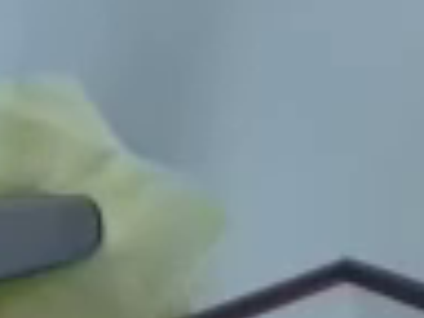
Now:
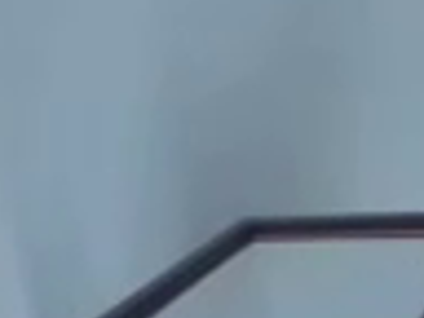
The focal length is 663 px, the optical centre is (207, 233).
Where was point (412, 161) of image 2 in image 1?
[315, 228]
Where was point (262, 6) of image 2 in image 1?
[161, 70]
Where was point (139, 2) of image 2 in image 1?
[29, 59]
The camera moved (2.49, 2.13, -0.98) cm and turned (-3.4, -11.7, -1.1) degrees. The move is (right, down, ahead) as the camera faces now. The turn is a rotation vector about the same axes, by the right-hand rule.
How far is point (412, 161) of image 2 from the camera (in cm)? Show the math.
In image 1: (315, 228)
Lens distortion: too large to triangulate
Estimated depth ≈ 42.3 cm
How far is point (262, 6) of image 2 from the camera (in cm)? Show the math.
In image 1: (161, 70)
Lens distortion: too large to triangulate
Estimated depth ≈ 47.7 cm
